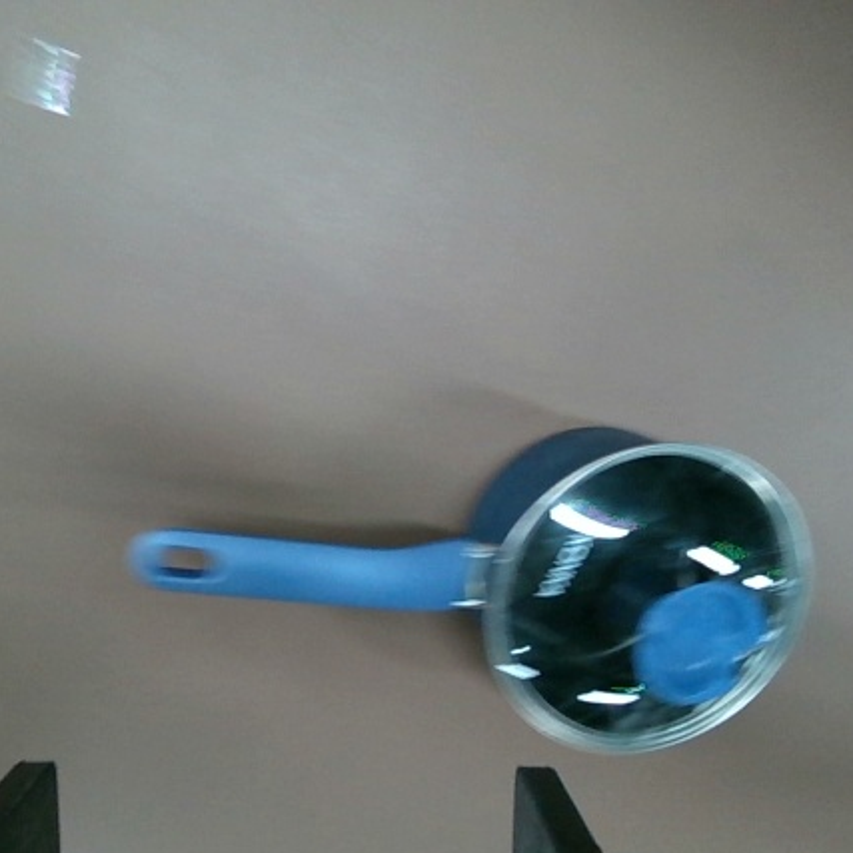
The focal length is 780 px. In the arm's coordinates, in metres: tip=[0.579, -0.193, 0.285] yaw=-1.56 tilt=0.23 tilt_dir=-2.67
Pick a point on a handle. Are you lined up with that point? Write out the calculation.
Handle: at (182, 560)
Spot straight below the gripper: (266, 451)
Offset right in the picture ≈ -0.045 m
Offset up in the picture ≈ -0.039 m
Picture right, in the arm's axes = (cos(yaw), sin(yaw)) = (cos(-1.56), sin(-1.56)) = (0.011, -1.000)
Picture up, in the arm's axes = (-sin(yaw), cos(yaw)) = (1.000, 0.011)
Move = offset right × picture right + offset up × picture up = -0.045 × (0.011, -1.000) + (-0.039) × (1.000, 0.011) = (-0.039, 0.045) m
Goal = tip + move = (0.579, -0.193) + (-0.039, 0.045) = (0.540, -0.148) m
Length of the move = √((-0.039)² + 0.045²) = 0.060 m
Lined up (within 0.02 m)? 0.060 ≥ 0.02, so no
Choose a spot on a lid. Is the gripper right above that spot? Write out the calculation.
Lid: at (614, 554)
Spot straight below the gripper: (266, 451)
Offset right in the picture ≈ 0.175 m
Offset up in the picture ≈ -0.043 m
Picture right, in the arm's axes = (cos(yaw), sin(yaw)) = (cos(-1.56), sin(-1.56)) = (0.011, -1.000)
Picture up, in the arm's axes = (-sin(yaw), cos(yaw)) = (1.000, 0.011)
Move = offset right × picture right + offset up × picture up = 0.175 × (0.011, -1.000) + (-0.043) × (1.000, 0.011) = (-0.041, -0.175) m
Goal = tip + move = (0.579, -0.193) + (-0.041, -0.175) = (0.538, -0.368) m
Length of the move = √((-0.041)² + (-0.175)²) = 0.180 m
Lined up (within 0.02 m)? 0.180 ≥ 0.02, so no
